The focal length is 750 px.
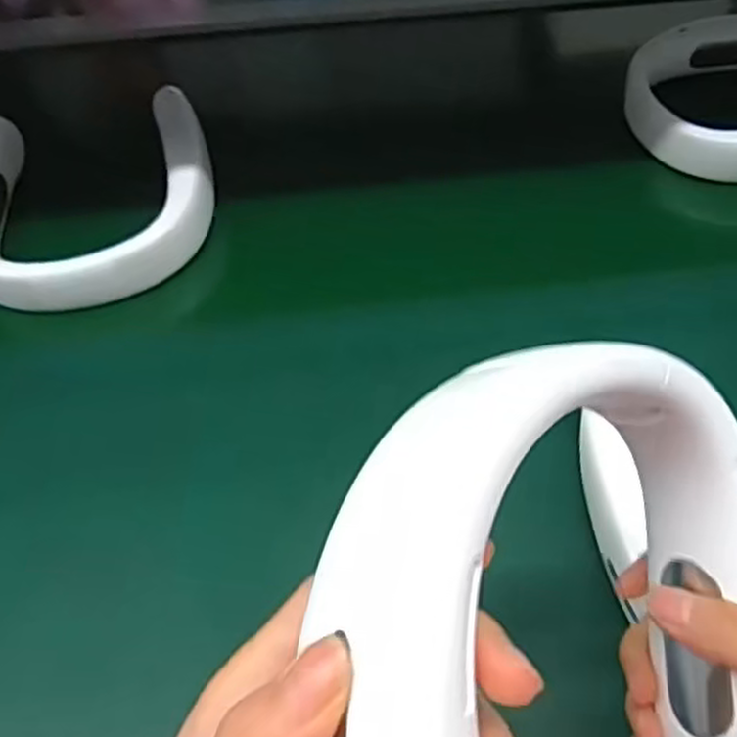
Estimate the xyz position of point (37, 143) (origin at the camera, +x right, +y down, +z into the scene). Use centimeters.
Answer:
(-85.0, -60.4, 207.0)

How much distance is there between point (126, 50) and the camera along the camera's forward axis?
193.0 cm

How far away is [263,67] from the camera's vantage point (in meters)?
1.934

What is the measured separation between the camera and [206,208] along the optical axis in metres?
0.599

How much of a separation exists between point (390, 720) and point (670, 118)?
21.79 inches

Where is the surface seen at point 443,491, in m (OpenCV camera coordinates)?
(0.019, 0.028, 0.181)

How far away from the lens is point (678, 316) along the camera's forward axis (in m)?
0.490

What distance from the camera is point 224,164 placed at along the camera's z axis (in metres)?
2.150

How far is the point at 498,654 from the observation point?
0.166m

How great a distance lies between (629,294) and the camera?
511 millimetres

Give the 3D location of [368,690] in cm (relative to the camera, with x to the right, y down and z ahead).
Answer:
(0.1, 6.6, 16.4)

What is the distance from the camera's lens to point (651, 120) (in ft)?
1.933

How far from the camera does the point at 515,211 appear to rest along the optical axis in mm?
568

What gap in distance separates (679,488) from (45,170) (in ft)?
7.077

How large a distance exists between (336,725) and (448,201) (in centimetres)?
47.9

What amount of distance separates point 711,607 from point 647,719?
57 millimetres
